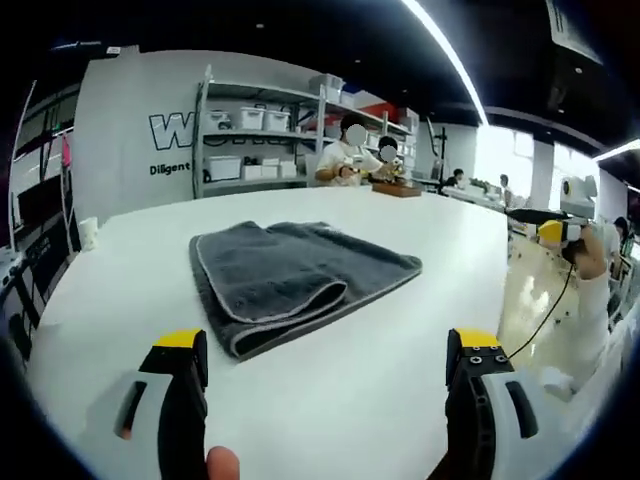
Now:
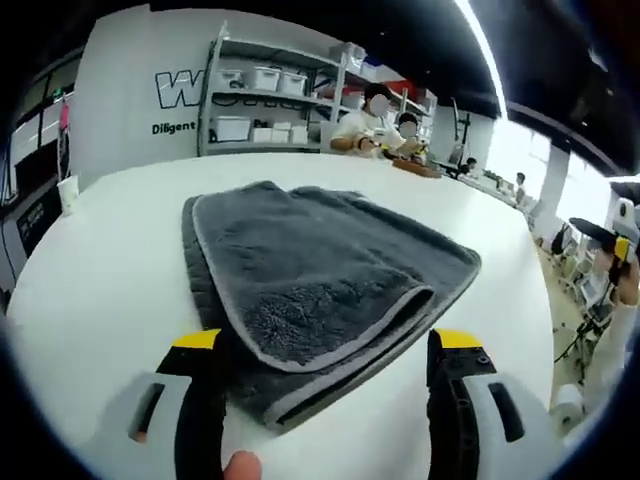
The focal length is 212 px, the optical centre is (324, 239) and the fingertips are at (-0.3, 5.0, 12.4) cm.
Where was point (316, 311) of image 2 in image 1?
[264, 295]
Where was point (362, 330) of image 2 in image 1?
[293, 307]
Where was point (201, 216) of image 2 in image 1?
[202, 249]
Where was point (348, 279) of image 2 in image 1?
[288, 280]
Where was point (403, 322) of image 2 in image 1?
[322, 305]
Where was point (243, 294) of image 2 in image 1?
[227, 289]
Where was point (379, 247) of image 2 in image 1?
[324, 261]
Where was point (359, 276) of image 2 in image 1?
[296, 278]
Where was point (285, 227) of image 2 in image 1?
[258, 253]
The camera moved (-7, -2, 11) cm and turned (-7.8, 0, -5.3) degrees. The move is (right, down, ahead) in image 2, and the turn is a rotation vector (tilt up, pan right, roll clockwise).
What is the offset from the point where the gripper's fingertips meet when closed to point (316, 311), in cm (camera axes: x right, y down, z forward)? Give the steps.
Same point in image 1: (264, 295)
Lens distortion: too large to triangulate
Depth ≈ 13.3 cm
Right of the camera ≈ -0.5 cm
Down from the camera ≈ 4.7 cm
Offset = (right, down, depth) − fingertips = (-0.5, 4.7, 13.3) − (-0.3, 5.0, 12.4) = (-0.2, -0.3, 0.9) cm
Between the fingers? maybe
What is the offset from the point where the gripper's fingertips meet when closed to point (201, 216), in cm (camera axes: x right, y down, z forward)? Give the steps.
Same point in image 1: (202, 249)
Lens distortion: too large to triangulate
Depth ≈ 23.8 cm
Right of the camera ≈ -15.7 cm
Down from the camera ≈ -2.9 cm
Offset = (right, down, depth) − fingertips = (-15.7, -2.9, 23.8) − (-0.3, 5.0, 12.4) = (-15.4, -7.9, 11.4) cm
Between the fingers? no
